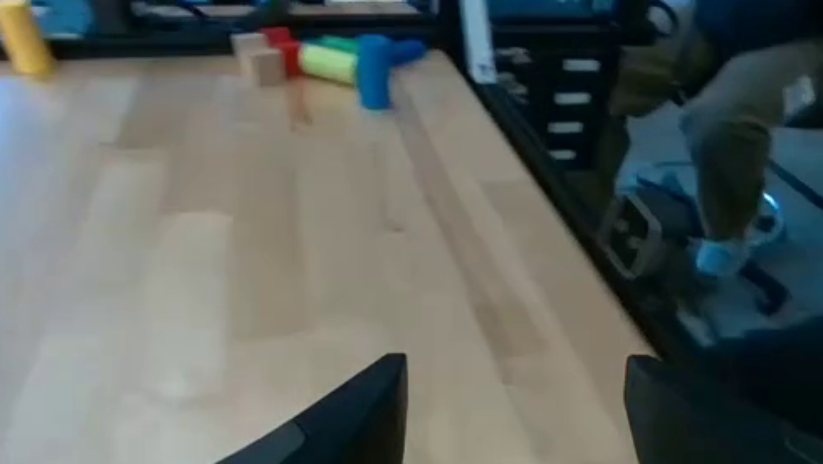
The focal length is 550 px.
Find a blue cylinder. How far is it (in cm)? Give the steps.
Location: (375, 46)
Opposite edges: (373, 36), (373, 108)
Apparent size = 108 − 36 = 72 px
Actual size ≈ 6.5 cm
Distance from the camera = focal length × actual size / apparent size = 550 × 6.5 / 72 = 49.7 cm
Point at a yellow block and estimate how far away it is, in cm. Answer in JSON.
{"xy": [32, 61], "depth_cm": 50.4}
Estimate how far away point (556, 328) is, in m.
0.314
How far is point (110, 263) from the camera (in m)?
0.328
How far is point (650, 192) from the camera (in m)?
0.322
